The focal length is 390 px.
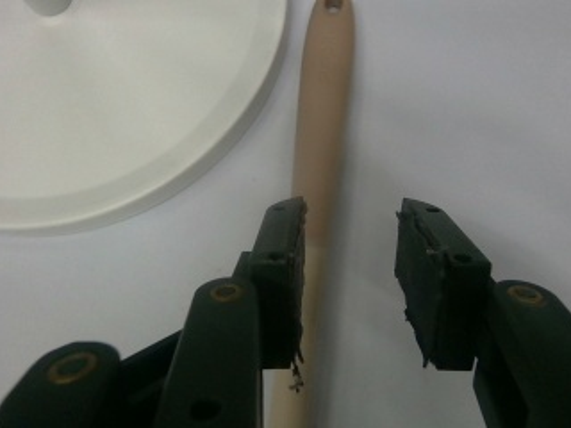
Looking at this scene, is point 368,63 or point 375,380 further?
point 368,63

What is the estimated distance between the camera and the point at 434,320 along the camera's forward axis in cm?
7.4

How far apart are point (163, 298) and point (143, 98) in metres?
0.083

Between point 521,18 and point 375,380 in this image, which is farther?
point 521,18

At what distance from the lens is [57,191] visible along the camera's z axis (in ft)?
0.526

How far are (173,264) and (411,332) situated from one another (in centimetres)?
9.9

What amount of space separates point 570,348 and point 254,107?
0.139 m

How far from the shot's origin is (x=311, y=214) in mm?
142

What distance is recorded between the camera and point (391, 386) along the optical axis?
0.478 feet

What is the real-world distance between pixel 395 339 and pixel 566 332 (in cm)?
9.6

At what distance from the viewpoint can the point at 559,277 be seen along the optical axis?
0.149m

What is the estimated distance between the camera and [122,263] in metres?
0.162

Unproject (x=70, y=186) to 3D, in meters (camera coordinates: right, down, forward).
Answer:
(-0.085, -0.011, 0.161)

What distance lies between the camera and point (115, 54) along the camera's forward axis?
6.77 inches

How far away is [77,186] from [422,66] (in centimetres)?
15.5

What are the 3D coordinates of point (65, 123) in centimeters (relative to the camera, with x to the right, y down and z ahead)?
(-9.1, -3.7, 16.7)

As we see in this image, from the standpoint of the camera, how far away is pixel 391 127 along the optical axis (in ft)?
0.544

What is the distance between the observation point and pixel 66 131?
6.55 inches

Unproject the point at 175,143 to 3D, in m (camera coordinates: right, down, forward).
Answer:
(-0.044, -0.029, 0.160)

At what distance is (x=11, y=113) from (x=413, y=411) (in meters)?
0.202

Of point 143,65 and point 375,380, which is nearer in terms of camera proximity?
point 375,380
